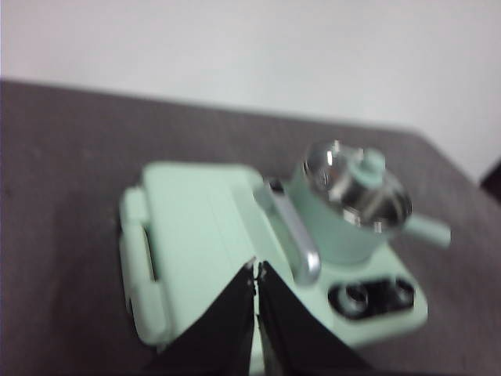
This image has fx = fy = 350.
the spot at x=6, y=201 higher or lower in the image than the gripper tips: higher
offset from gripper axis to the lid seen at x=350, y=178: 12.1 centimeters to the right and 7.9 centimeters down
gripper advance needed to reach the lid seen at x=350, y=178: 33.4 centimeters
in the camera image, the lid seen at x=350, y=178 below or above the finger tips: above
